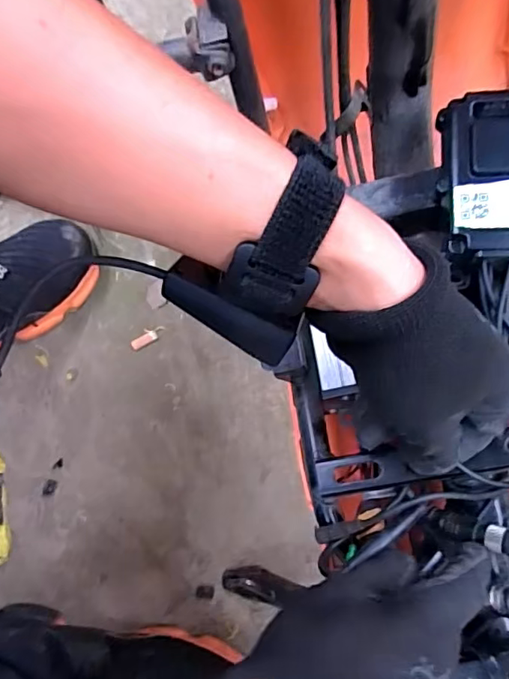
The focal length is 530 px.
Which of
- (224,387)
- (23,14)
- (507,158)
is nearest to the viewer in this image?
(23,14)

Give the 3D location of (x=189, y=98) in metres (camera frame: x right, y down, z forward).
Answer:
(-0.022, -0.083, 0.194)

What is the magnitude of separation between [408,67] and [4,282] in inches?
16.83

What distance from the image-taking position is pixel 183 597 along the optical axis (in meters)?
0.53

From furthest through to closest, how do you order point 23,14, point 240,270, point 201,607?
point 201,607 > point 240,270 > point 23,14

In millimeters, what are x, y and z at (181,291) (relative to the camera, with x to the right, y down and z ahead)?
(-35, -23, 262)

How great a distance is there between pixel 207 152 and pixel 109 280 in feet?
1.53

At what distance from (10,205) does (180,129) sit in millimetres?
552

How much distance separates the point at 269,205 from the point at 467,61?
0.37m

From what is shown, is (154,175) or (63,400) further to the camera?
(63,400)

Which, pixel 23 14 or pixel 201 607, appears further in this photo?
pixel 201 607

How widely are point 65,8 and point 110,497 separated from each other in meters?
0.48

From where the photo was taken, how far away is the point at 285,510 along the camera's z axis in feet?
1.79

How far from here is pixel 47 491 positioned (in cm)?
57.4

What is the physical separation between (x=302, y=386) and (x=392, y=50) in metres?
0.21

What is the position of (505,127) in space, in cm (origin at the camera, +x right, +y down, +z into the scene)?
(14.8, -12.4, 31.9)

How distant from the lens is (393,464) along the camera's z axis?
32.5 centimetres

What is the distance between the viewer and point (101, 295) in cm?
62.6

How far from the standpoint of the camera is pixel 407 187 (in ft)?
1.19

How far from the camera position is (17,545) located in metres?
0.55

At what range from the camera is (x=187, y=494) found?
563 mm

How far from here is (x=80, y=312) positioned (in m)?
0.62
